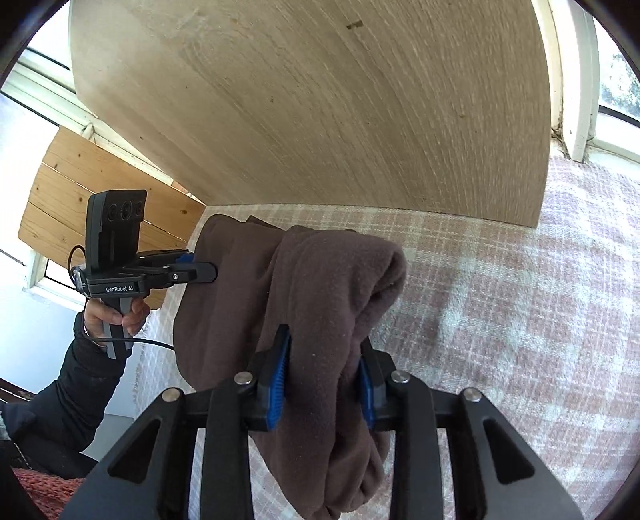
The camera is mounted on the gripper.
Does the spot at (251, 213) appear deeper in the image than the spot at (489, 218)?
yep

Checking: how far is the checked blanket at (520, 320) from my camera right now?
97 mm

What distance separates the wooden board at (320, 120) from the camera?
120 mm

